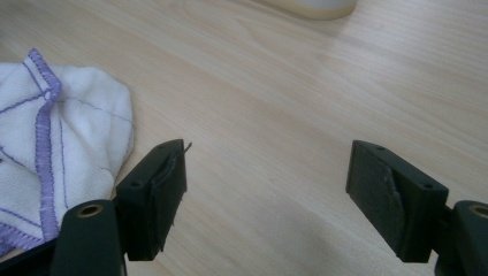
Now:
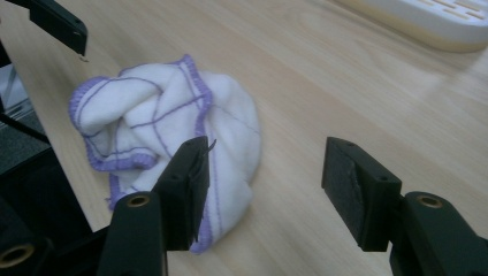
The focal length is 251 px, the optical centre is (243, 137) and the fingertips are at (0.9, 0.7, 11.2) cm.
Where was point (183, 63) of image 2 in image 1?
[28, 58]
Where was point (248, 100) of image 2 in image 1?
[118, 89]
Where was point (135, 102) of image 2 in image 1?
out of view
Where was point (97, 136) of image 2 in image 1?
out of view
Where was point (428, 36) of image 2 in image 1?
[301, 7]
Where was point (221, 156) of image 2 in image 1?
[71, 147]
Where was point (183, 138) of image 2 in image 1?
[25, 136]
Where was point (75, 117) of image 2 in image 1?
out of view
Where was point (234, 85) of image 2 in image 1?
[98, 76]
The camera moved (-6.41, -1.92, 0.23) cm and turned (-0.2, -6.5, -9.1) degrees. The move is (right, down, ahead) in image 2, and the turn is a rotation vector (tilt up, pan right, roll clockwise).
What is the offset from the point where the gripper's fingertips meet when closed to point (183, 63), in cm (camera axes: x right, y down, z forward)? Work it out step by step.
In image 1: (28, 58)
Lens distortion: small
With the camera's turn undone = (28, 58) rotated by (0.2, 6.5, 9.1) degrees = (86, 35)
Disparity in x = 86 - 183 = -97 px
Pixels from centre = 86 - 243 = -157 px
Depth = (focal length * move right - pixels from centre * move ahead) / disparity = (251 * (-6.41) - (-157) * 0.23) / (-97) = (-1608.91 - (-36.11)) / (-97) = -1572.8 / (-97) = 16.2 cm
Right of the camera = (x - centre x) * depth / focal length = (183 - 243) * 16.2 / 251 = -3.9 cm
Down from the camera = (y - centre y) * depth / focal length = (63 - 137) * 16.2 / 251 = -4.8 cm
From the fingertips = (right, down, depth) - fingertips = (-3.9, -4.8, 16.2) - (0.9, 0.7, 11.2) = (-4.8, -5.5, 5.0) cm
Is that point where the fingertips would close? no
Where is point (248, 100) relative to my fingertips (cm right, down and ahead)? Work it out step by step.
In image 1: (118, 89)
Lens distortion: small
With the camera's turn undone = (118, 89) rotated by (0.2, 6.5, 9.1) degrees = (160, 74)
Disparity in x = 160 - 248 = -88 px
Pixels from centre = 160 - 243 = -83 px
Depth = (focal length * move right - pixels from centre * move ahead) / disparity = (251 * (-6.41) - (-83) * 0.23) / (-88) = (-1608.91 - (-19.09)) / (-88) = -1589.82 / (-88) = 18.1 cm
Right of the camera = (x - centre x) * depth / focal length = (248 - 243) * 18.1 / 251 = 0.4 cm
Down from the camera = (y - centre y) * depth / focal length = (100 - 137) * 18.1 / 251 = -2.7 cm
From the fingertips = (right, down, depth) - fingertips = (0.4, -2.7, 18.1) - (0.9, 0.7, 11.2) = (-0.5, -3.4, 6.9) cm
Is that point where the fingertips would close? no
